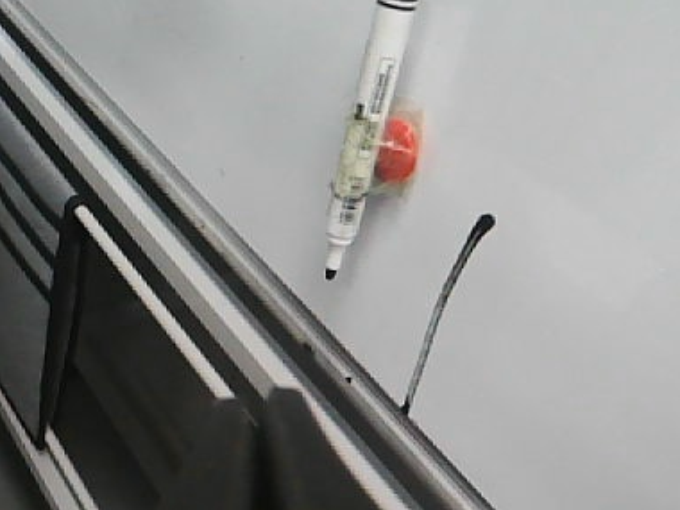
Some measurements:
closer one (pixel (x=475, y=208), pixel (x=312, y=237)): pixel (x=475, y=208)
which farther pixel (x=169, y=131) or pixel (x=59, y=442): pixel (x=59, y=442)
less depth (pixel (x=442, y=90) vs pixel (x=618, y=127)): pixel (x=618, y=127)
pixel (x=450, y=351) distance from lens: 0.38 m
